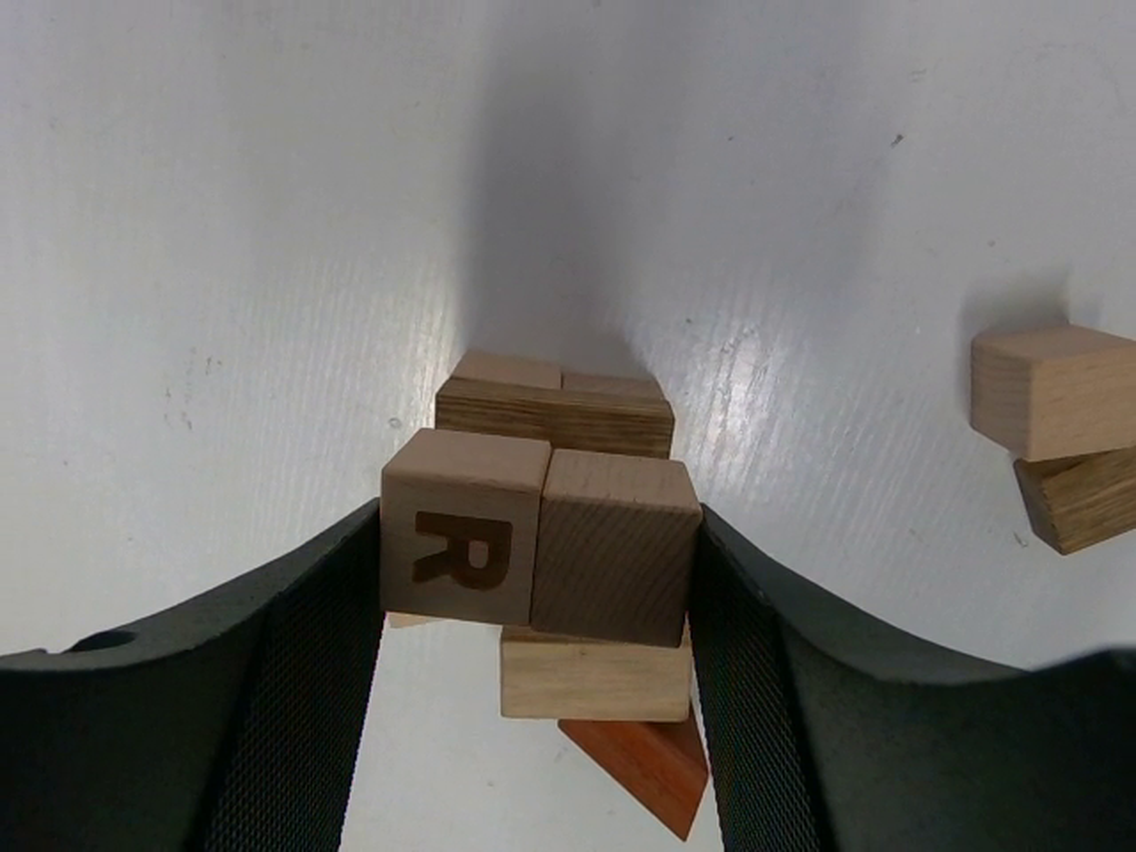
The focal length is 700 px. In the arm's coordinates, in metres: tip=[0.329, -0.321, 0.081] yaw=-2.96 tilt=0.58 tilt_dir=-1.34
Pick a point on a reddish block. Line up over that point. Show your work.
Reddish block: pixel (643, 767)
Where the gripper would land: (537, 512)
Gap right in the image ~ 0.031 m
Gap up in the image ~ -0.112 m
Image right, in the arm's axes = (cos(yaw), sin(yaw)) = (cos(-2.96), sin(-2.96)) = (-0.984, -0.181)
Image up, in the arm's axes = (-sin(yaw), cos(yaw)) = (0.181, -0.984)
Move = gap right * image right + gap up * image up = 0.031 * (-0.984, -0.181) + (-0.112) * (0.181, -0.984) = (-0.051, 0.105) m
Goal = tip + move = (0.329, -0.321) + (-0.051, 0.105) = (0.278, -0.216) m
Length of the move = sqrt((-0.051)**2 + 0.105**2) = 0.117 m
Lined up before the move (within 0.02 m)? 0.117 >= 0.02, so no
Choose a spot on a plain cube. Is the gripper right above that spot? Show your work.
Plain cube: pixel (615, 545)
Where the gripper would land: (537, 512)
Gap right in the image ~ 0.016 m
Gap up in the image ~ 0.001 m
Image right, in the arm's axes = (cos(yaw), sin(yaw)) = (cos(-2.96), sin(-2.96)) = (-0.984, -0.181)
Image up, in the arm's axes = (-sin(yaw), cos(yaw)) = (0.181, -0.984)
Move = gap right * image right + gap up * image up = 0.016 * (-0.984, -0.181) + 0.001 * (0.181, -0.984) = (-0.016, -0.004) m
Goal = tip + move = (0.329, -0.321) + (-0.016, -0.004) = (0.313, -0.325) m
Length of the move = sqrt((-0.016)**2 + (-0.004)**2) = 0.016 m
Lined up (within 0.02 m)? 0.016 < 0.02, so yes
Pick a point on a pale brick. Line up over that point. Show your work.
Pale brick: pixel (597, 675)
Where the gripper would land: (537, 512)
Gap right in the image ~ 0.015 m
Gap up in the image ~ -0.075 m
Image right, in the arm's axes = (cos(yaw), sin(yaw)) = (cos(-2.96), sin(-2.96)) = (-0.984, -0.181)
Image up, in the arm's axes = (-sin(yaw), cos(yaw)) = (0.181, -0.984)
Move = gap right * image right + gap up * image up = 0.015 * (-0.984, -0.181) + (-0.075) * (0.181, -0.984) = (-0.028, 0.071) m
Goal = tip + move = (0.329, -0.321) + (-0.028, 0.071) = (0.301, -0.250) m
Length of the move = sqrt((-0.028)**2 + 0.071**2) = 0.076 m
Lined up before the move (within 0.02 m)? 0.076 >= 0.02, so no
